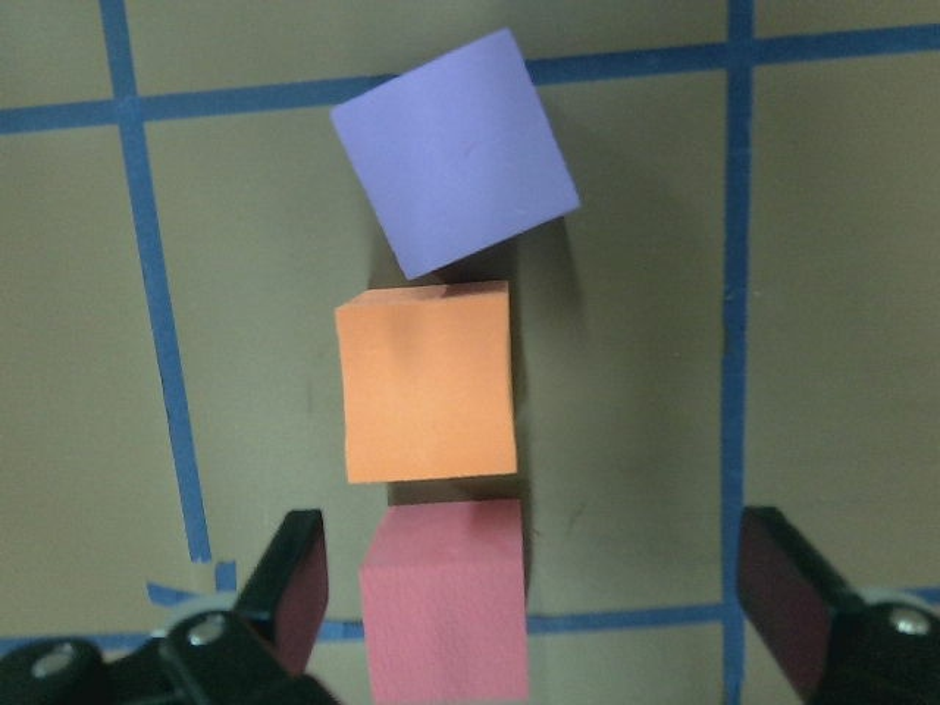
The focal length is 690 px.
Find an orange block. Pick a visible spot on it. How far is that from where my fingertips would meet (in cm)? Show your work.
Where the fingertips would meet: pixel (531, 517), depth ~ 15.9 cm
Orange block: pixel (422, 348), depth ~ 22.7 cm
Forward = object depth - fingertip depth = 22.7 - 15.9 = 6.8 cm
Right of the fingertips ~ -3.1 cm
Down from the fingertips ~ -3.9 cm
Straight-line distance = sqrt(forward**2 + right**2 + down**2) = sqrt(6.8**2 + (-3.1)**2 + (-3.9)**2) = 8.4 cm
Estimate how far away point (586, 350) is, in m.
0.286
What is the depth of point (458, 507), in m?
0.296
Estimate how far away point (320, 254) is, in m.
0.280
